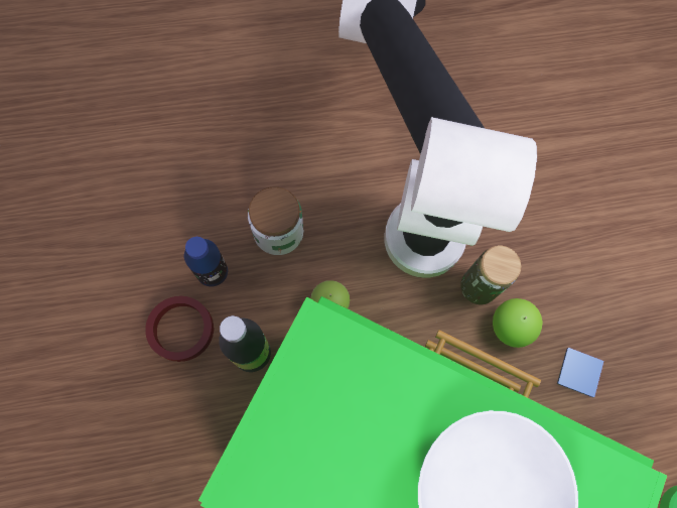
depth order the tile seen at (580,372) vs the bottle seen at (244,344) - farther: tile
depth reading for pixel (523,449) (inches): 28.3
camera depth of the jar seen at (276,221) (inches): 38.0
range to pixel (275,364) (inches): 29.6
pixel (455,189)/pixel (278,253) closer to camera: pixel (455,189)
pixel (455,189) → the tile seen at (580,372) length (inches): 20.7
closer one (pixel (180,20), pixel (573,415)): pixel (573,415)
pixel (121,121) camera range (inches): 44.2
